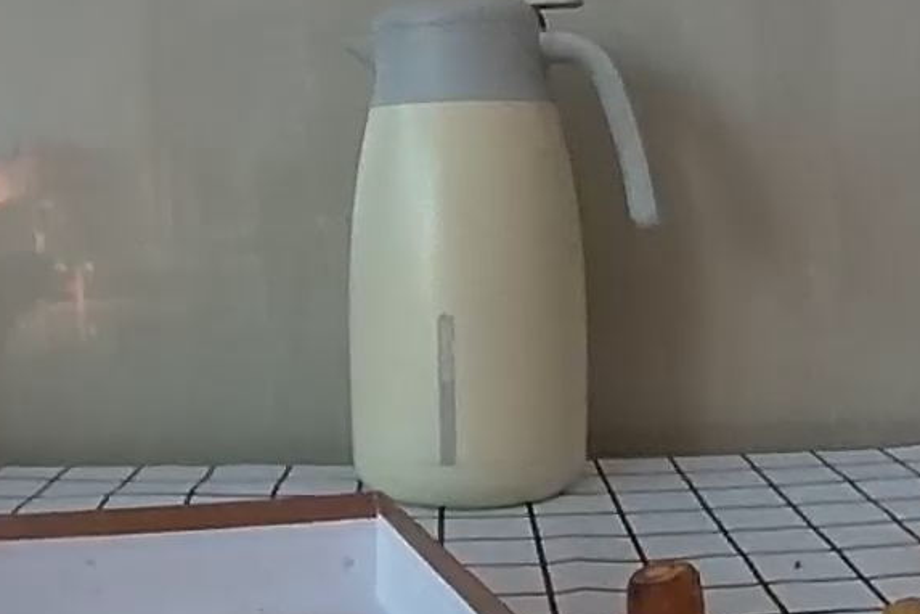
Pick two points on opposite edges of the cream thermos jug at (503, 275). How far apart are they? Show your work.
Actual span ≈ 26.7 cm
Edge pixels: (503, 2), (503, 503)
Apparent span = 503 − 2 = 501 px
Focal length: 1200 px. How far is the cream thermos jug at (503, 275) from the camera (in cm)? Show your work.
Distance from the camera = focal length × actual span ÷ apparent span = 1200 × 26.7 ÷ 501 = 64.0 cm
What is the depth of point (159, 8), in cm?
75.4
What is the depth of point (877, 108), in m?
0.72
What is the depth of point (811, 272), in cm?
74.3
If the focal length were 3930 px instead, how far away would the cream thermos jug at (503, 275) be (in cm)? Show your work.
Distance from the camera = focal length × actual span ÷ apparent span = 3930 × 26.7 ÷ 501 = 209.4 cm
